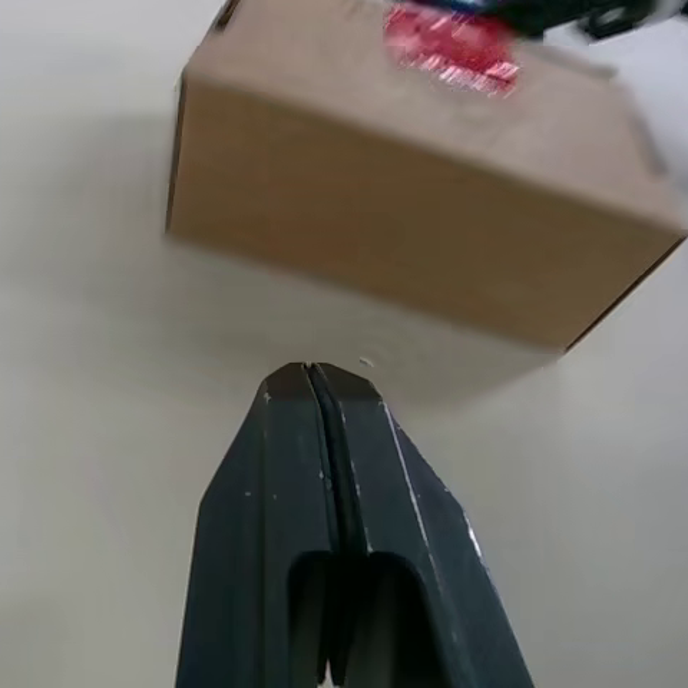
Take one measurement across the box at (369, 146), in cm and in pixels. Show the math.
True size ≈ 15.9 cm
Edge pixels: (181, 92), (684, 237)
Apparent size = √((684 - 181)² + (237 - 92)²) = 523 px
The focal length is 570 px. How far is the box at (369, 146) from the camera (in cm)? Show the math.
Depth = focal length × true size / apparent size = 570 × 15.9 / 523 = 17.3 cm
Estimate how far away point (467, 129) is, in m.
0.171
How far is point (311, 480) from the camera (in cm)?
6.2
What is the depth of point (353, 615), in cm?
6.1
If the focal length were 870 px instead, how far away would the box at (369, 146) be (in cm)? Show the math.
Depth = focal length × true size / apparent size = 870 × 15.9 / 523 = 26.4 cm
